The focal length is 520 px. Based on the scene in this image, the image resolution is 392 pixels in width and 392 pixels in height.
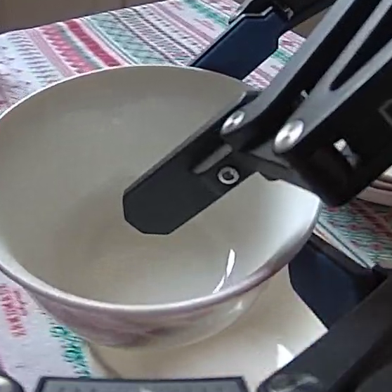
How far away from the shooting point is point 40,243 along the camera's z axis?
0.567 feet

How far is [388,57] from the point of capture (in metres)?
0.09

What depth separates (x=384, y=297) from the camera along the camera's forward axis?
9.1 centimetres

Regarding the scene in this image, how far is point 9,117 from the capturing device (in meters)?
0.17

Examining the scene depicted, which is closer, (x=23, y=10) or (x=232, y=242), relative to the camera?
(x=232, y=242)

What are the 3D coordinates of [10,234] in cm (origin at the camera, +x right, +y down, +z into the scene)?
(-5.8, 1.3, 15.8)

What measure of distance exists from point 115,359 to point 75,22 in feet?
1.45

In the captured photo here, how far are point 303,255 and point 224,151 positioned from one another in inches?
1.46

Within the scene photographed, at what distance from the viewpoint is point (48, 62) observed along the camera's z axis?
0.49 meters

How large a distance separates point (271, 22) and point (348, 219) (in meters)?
0.19

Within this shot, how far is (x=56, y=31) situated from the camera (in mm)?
554

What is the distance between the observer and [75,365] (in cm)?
25.0

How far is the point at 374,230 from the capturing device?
1.089ft

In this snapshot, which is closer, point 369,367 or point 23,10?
point 369,367

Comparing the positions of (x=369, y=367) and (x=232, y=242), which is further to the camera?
(x=232, y=242)

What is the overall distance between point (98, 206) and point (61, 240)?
2.0 centimetres

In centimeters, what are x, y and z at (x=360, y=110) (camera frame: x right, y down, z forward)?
(3.0, -1.5, 9.1)
